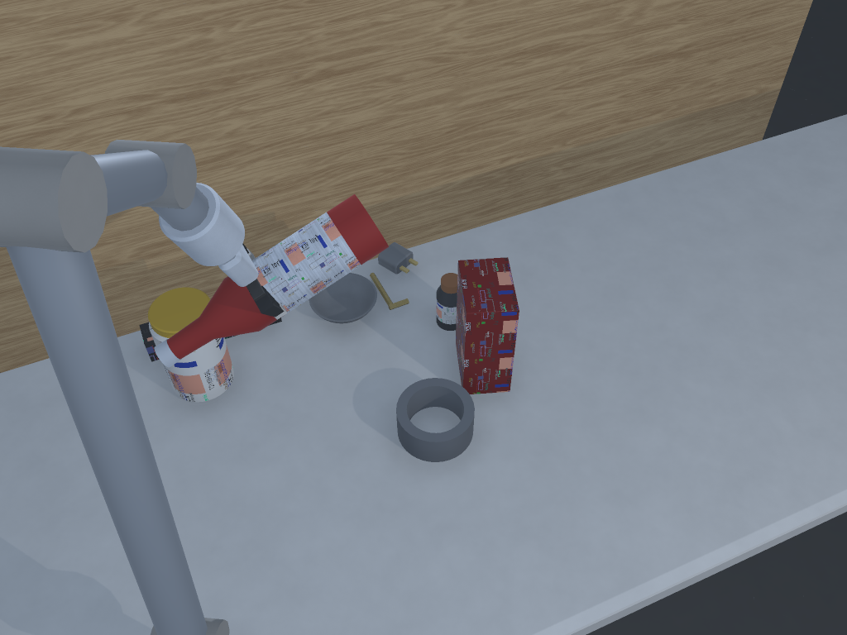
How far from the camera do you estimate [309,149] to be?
154.5cm

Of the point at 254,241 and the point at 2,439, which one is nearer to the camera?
the point at 2,439

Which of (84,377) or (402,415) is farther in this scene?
(402,415)

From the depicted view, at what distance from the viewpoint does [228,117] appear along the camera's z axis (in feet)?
4.685

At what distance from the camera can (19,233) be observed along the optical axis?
17.61 inches

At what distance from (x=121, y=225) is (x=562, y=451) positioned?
920 millimetres

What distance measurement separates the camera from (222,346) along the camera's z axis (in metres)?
1.099

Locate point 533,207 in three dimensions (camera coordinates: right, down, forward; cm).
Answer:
(26.4, -26.2, 192.6)

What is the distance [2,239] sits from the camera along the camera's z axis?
17.90 inches

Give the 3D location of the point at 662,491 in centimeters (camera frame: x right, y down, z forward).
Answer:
(30.6, 22.3, 103.4)

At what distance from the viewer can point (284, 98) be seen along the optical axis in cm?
144.7

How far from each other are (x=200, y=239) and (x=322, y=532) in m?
0.418

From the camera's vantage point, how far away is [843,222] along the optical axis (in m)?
1.376

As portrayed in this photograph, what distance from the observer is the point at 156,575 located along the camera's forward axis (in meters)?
0.673

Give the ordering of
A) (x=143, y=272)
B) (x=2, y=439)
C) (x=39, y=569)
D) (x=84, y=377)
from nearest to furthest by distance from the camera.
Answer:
1. (x=84, y=377)
2. (x=39, y=569)
3. (x=2, y=439)
4. (x=143, y=272)

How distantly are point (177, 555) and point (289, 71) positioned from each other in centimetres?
97.0

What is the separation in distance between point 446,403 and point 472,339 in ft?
0.383

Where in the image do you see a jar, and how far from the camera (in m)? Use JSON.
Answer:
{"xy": [200, 365], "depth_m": 1.076}
